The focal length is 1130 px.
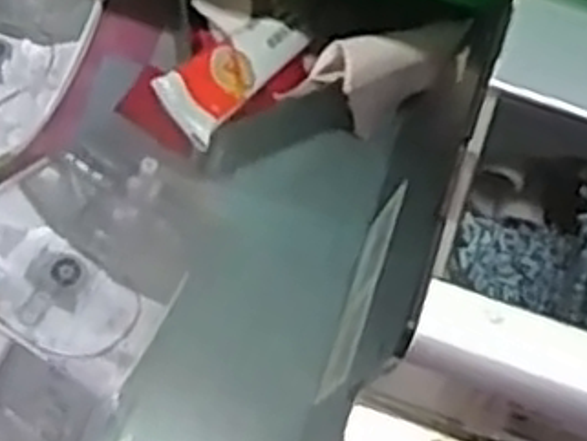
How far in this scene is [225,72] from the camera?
41.6 centimetres

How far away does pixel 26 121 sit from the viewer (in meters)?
0.406

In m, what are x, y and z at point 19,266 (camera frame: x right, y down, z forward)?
(-0.109, 0.018, 0.439)

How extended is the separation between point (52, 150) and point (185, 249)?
0.227ft

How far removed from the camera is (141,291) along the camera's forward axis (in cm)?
43.9

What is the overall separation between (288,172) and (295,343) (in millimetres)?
72

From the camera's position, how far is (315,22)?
45.5cm

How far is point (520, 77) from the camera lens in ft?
1.115

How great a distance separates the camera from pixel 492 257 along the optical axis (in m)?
0.423

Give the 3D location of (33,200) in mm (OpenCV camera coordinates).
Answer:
(-105, -8, 447)

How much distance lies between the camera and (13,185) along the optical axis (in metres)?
0.446

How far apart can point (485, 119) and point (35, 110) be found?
0.165 meters

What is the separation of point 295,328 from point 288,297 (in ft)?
0.042

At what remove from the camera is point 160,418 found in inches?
17.22

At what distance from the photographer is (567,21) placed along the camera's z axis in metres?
0.345

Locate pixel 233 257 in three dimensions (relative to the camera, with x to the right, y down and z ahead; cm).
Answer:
(-2.5, 1.5, 45.5)
